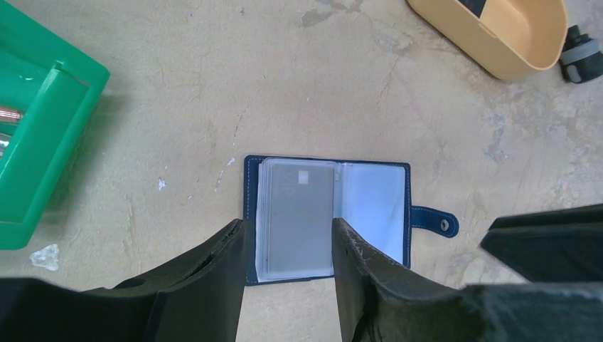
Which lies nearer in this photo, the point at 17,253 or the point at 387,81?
the point at 17,253

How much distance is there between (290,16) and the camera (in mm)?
269

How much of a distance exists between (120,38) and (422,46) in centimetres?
27.6

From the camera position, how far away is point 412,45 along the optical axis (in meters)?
0.311

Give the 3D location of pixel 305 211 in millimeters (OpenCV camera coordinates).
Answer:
(-1, 31, 252)

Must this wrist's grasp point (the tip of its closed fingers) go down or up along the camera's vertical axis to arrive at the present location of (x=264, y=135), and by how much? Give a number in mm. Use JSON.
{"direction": "up", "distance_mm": 57}

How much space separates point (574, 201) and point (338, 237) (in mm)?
417

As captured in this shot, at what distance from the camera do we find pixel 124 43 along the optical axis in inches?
8.84

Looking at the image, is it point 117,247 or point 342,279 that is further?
point 117,247

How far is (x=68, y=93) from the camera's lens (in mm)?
178

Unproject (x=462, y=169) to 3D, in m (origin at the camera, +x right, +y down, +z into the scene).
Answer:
(0.167, -0.005, 0.324)

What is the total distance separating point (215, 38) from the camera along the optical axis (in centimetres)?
24.7

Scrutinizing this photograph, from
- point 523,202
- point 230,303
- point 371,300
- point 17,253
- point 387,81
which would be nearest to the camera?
point 371,300

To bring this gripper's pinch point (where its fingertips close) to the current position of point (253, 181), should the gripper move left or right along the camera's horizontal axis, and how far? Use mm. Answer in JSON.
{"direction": "left", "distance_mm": 34}

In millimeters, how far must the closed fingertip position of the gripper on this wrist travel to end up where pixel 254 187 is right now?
101

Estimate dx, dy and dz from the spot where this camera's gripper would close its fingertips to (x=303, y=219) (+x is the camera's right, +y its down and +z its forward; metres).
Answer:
(0.005, 0.012, 0.103)

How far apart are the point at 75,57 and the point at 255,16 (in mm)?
140

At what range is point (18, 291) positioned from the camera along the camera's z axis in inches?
1.27

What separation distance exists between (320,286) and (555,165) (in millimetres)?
334

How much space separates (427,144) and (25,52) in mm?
321

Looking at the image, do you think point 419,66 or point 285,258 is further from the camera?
point 419,66

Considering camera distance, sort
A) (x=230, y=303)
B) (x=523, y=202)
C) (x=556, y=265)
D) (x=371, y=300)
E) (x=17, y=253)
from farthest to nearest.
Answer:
1. (x=523, y=202)
2. (x=17, y=253)
3. (x=556, y=265)
4. (x=230, y=303)
5. (x=371, y=300)

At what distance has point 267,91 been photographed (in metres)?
0.258

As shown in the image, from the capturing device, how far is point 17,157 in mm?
166

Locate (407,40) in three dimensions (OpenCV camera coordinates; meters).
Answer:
(0.103, -0.135, 0.309)

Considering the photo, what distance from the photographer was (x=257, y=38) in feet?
0.847

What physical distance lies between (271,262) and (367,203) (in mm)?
97
